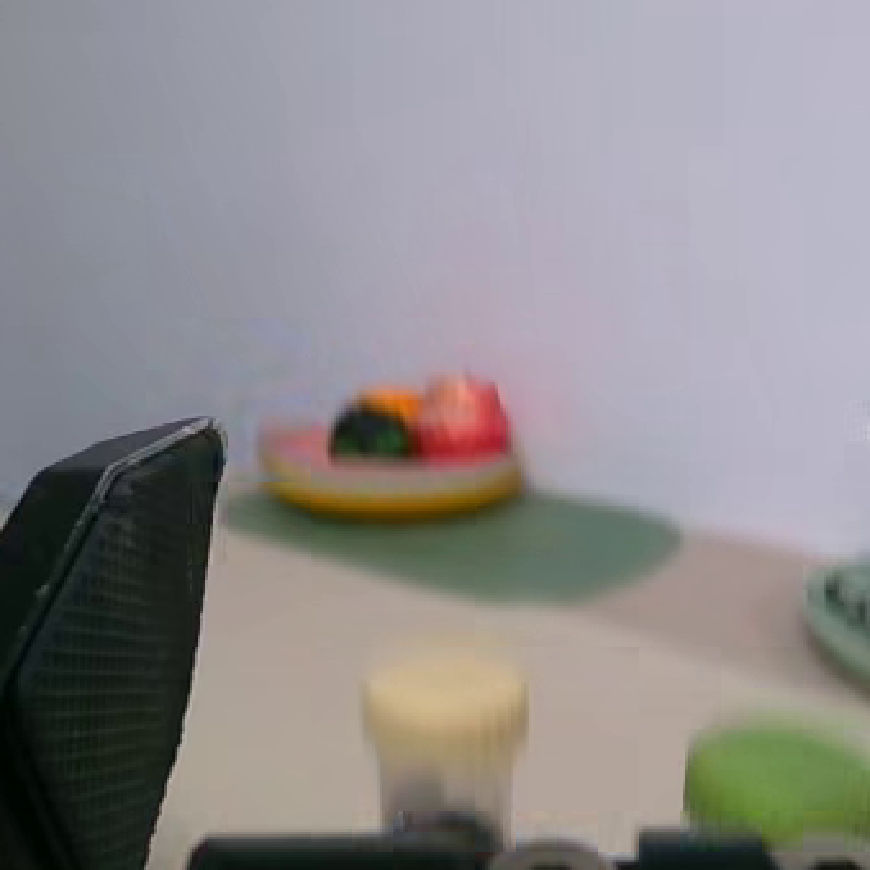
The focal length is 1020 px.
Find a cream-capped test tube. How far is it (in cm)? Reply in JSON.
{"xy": [442, 712], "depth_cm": 19.9}
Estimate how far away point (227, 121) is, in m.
0.90
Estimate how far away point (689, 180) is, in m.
0.67
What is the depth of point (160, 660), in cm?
8.2
